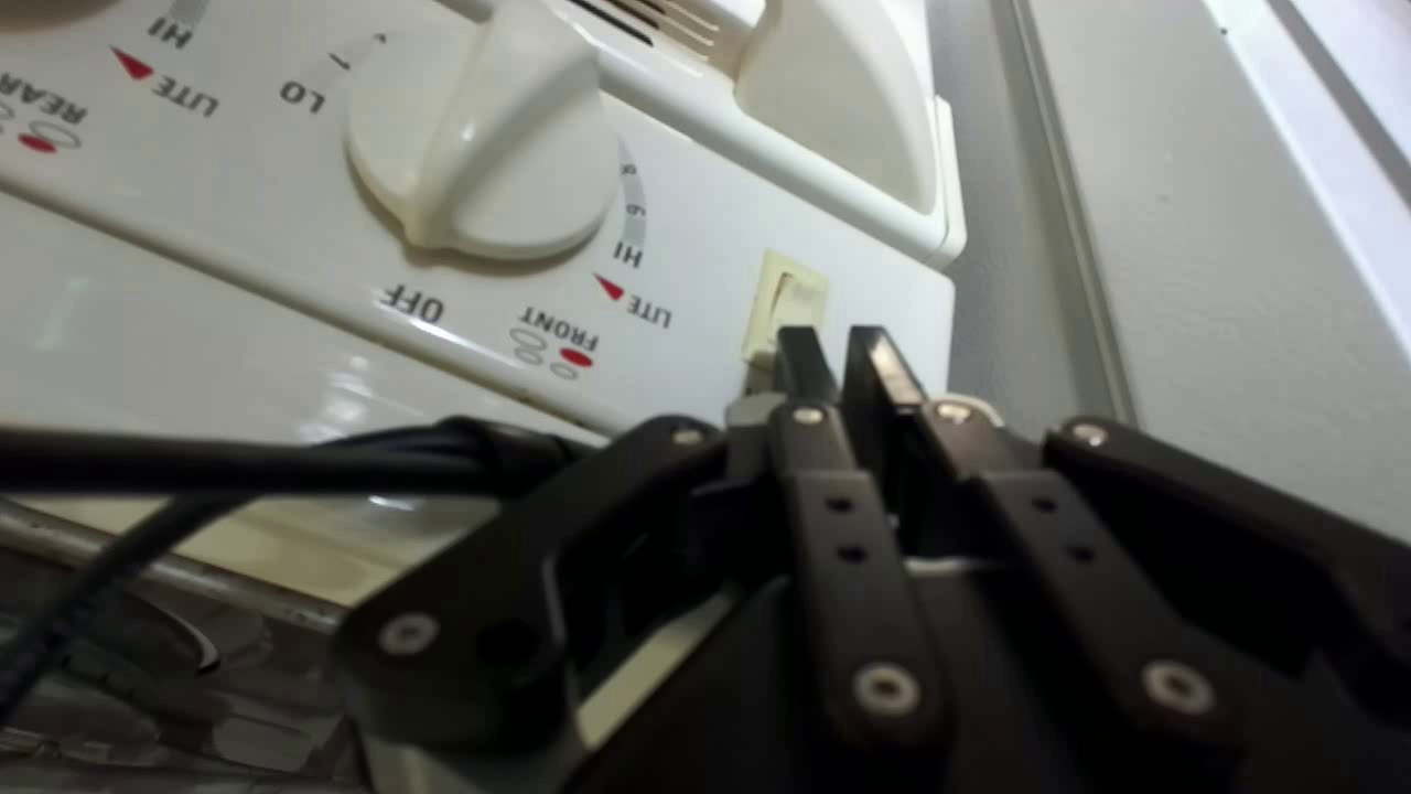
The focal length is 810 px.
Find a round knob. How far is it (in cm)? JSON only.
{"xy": [482, 139], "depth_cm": 14.7}
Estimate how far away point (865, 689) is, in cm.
6.8
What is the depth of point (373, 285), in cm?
14.3
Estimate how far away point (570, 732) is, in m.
0.080
